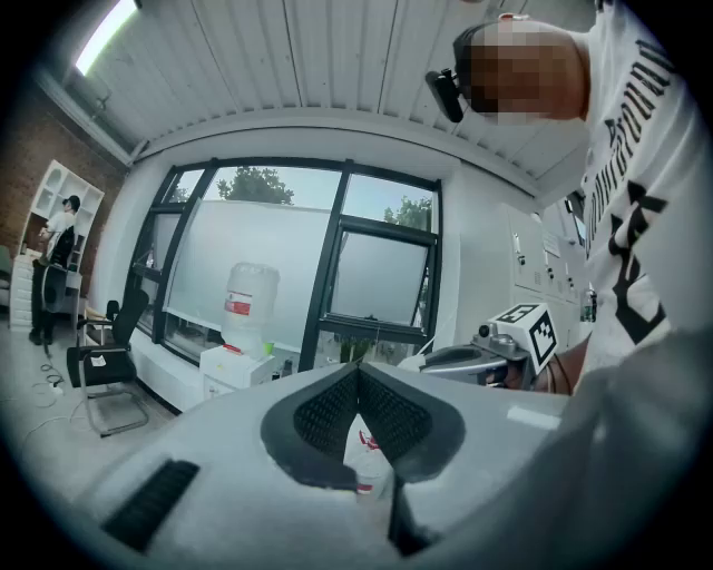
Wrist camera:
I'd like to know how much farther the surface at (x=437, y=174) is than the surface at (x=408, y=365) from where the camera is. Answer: It's 1229 millimetres farther away.
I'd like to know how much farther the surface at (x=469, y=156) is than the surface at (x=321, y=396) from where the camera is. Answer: It's 1113 millimetres farther away.
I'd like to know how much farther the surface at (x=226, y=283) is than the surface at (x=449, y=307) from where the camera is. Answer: It's 228 millimetres farther away.
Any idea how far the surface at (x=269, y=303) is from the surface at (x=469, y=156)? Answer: Roughly 2020 millimetres.
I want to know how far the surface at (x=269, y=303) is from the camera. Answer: Roughly 797 millimetres from the viewpoint.
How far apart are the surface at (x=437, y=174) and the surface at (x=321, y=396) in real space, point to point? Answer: Best guess: 1939 millimetres.
